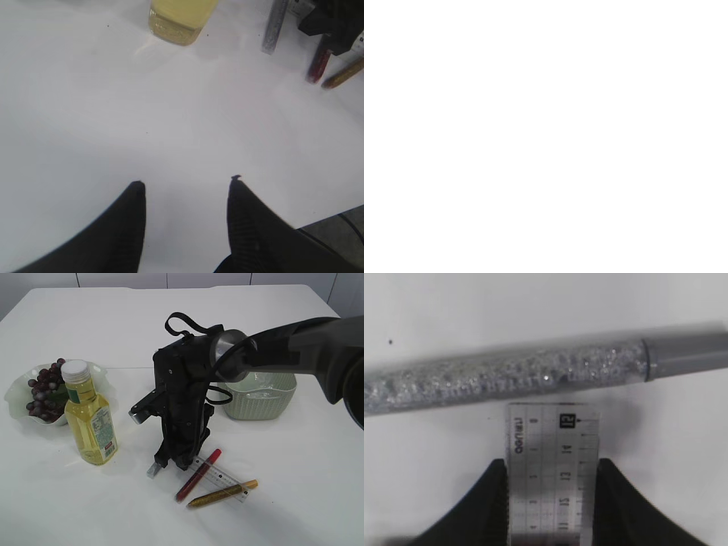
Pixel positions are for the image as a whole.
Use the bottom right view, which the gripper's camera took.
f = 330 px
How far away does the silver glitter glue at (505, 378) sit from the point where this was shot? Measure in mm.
Close to 98 millimeters.
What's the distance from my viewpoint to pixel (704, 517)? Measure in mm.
It's roughly 137 millimeters from the lens.
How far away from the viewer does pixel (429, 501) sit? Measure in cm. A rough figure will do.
Approximately 13 centimeters.
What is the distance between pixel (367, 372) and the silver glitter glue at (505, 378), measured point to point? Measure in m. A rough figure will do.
Estimated: 0.04 meters.
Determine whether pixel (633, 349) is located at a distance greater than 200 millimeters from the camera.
No
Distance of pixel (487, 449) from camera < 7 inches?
Yes
